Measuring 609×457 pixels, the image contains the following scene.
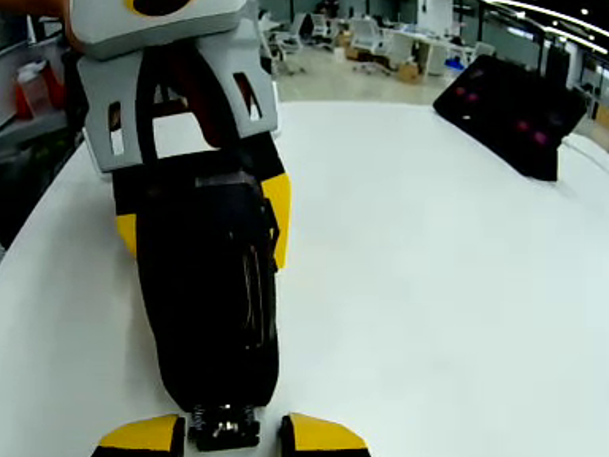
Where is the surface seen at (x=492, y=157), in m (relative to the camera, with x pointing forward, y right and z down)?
(0.365, 0.237, -0.088)

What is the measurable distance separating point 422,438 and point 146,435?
11.1 cm

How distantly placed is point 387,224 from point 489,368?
12.0cm

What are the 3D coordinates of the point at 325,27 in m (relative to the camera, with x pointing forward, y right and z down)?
(4.436, 0.468, -3.005)

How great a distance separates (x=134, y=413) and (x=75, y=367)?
0.041 meters

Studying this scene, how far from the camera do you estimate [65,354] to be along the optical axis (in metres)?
0.127

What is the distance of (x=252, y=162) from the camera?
159 mm

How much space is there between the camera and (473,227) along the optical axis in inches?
9.56

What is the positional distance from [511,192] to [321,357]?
276mm

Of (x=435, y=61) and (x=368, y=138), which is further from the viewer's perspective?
(x=435, y=61)

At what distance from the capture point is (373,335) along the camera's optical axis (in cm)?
16.0

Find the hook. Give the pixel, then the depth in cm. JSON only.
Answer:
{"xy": [225, 429], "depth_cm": 10.5}

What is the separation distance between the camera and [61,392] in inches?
4.36

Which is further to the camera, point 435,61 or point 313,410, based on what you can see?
point 435,61

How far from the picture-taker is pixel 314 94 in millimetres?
2698

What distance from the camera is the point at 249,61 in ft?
0.500

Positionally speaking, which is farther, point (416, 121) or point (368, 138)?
point (416, 121)

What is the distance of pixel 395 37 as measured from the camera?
3515 mm
